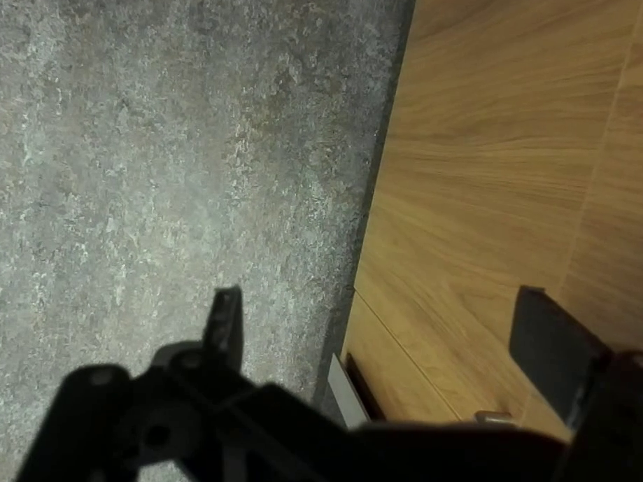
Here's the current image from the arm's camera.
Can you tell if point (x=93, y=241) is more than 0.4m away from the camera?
Yes.
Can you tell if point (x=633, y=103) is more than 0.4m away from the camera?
No.
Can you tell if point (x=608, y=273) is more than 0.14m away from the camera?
Yes.
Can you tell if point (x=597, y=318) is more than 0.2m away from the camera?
Yes.
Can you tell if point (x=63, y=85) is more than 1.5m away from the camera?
No.
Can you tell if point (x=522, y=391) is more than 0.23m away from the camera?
Yes.
